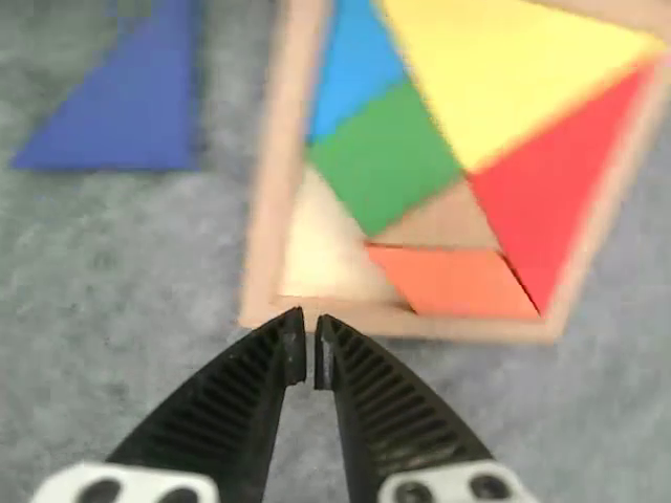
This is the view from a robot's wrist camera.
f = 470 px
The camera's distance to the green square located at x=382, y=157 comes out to 149 mm.
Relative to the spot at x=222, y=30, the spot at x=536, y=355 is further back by 79 mm.
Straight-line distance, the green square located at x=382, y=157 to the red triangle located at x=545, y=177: 61 mm.
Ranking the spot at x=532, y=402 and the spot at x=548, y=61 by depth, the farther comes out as the spot at x=532, y=402.
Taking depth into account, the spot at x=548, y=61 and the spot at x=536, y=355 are 126 mm apart.
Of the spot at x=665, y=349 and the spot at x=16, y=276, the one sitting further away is the spot at x=665, y=349.
